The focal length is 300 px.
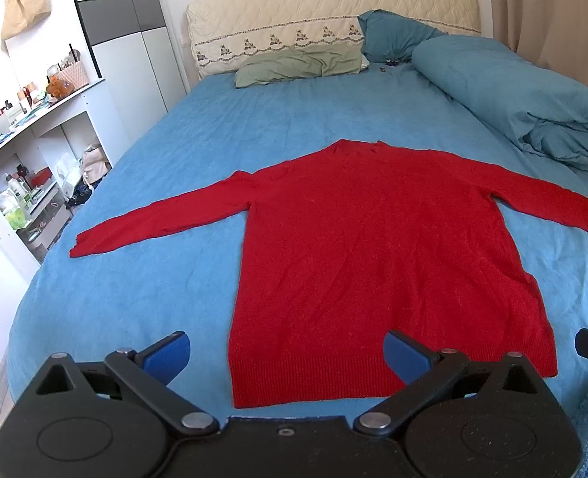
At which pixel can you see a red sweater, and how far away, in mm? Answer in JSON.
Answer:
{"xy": [375, 244], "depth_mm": 418}

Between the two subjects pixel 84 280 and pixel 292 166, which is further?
pixel 292 166

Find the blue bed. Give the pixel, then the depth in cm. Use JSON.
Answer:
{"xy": [161, 179], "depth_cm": 71.3}

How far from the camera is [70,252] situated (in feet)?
1.75

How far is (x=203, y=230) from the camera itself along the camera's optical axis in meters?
0.52

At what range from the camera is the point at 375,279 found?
1.218 ft

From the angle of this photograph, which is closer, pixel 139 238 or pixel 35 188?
pixel 139 238

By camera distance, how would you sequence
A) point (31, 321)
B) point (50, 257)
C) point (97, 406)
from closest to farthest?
1. point (97, 406)
2. point (31, 321)
3. point (50, 257)

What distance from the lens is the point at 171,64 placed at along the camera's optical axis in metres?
1.60

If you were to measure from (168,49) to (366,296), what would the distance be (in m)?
1.98

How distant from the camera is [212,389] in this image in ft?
1.00

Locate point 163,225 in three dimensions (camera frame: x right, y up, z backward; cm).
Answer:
(-25.2, 3.0, -54.5)

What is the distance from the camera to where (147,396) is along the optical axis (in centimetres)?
6.4

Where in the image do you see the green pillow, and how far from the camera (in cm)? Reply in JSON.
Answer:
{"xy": [298, 68], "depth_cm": 125.8}

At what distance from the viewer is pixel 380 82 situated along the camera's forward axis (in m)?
1.08

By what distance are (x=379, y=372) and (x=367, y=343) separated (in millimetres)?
38

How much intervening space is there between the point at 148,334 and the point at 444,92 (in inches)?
45.50

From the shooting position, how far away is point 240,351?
1.065 ft

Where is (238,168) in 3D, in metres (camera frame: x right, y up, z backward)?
(-0.128, 0.164, -0.678)

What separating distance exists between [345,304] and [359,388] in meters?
0.11
